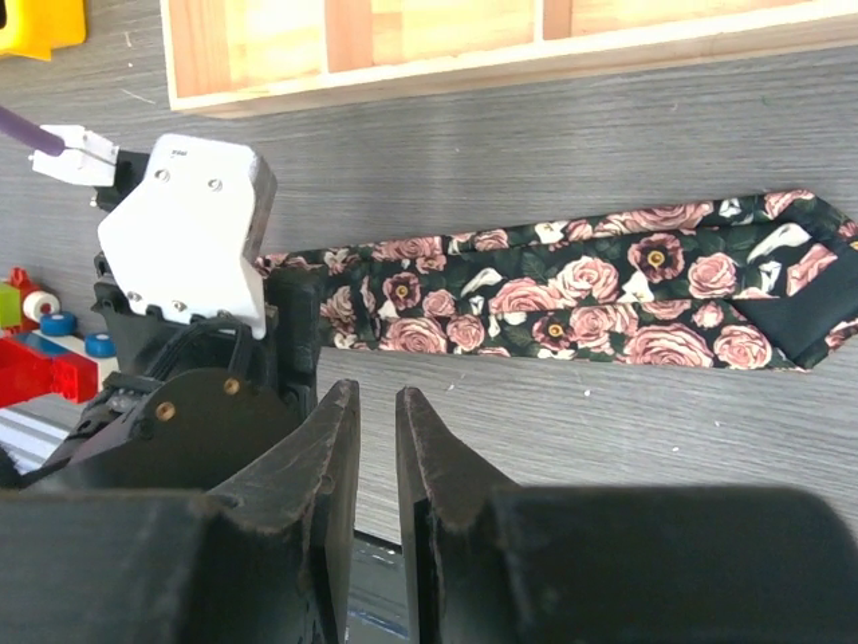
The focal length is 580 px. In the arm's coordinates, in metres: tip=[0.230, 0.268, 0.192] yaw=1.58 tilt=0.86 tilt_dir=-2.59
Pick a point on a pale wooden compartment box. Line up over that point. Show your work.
Pale wooden compartment box: at (266, 57)
Going straight down, the gripper lands at: (555, 315)
Offset right in the picture ≈ -0.185 m
Offset up in the picture ≈ 0.150 m
Picture right, in the arm's axes = (cos(yaw), sin(yaw)) = (cos(1.58), sin(1.58)) = (-0.009, 1.000)
Picture up, in the arm's axes = (-sin(yaw), cos(yaw)) = (-1.000, -0.009)
Move = offset right * picture right + offset up * picture up = -0.185 * (-0.009, 1.000) + 0.150 * (-1.000, -0.009) = (-0.148, -0.186) m
New position = tip + move = (0.230, 0.268) + (-0.148, -0.186) = (0.082, 0.082) m
Length of the move = sqrt((-0.148)^2 + (-0.186)^2) = 0.238 m
Lined up before the move (within 0.02 m)? 0.238 >= 0.02, so no
